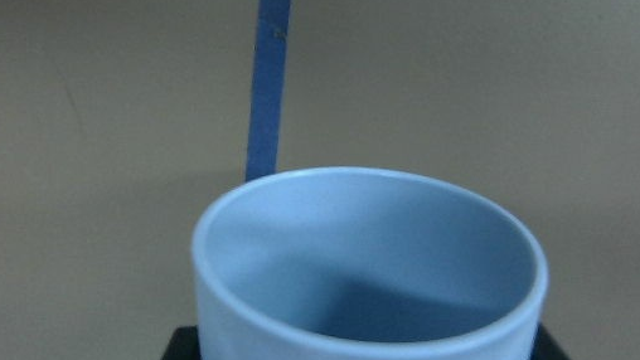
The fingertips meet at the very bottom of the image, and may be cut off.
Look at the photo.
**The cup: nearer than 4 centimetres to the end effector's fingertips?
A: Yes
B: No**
A

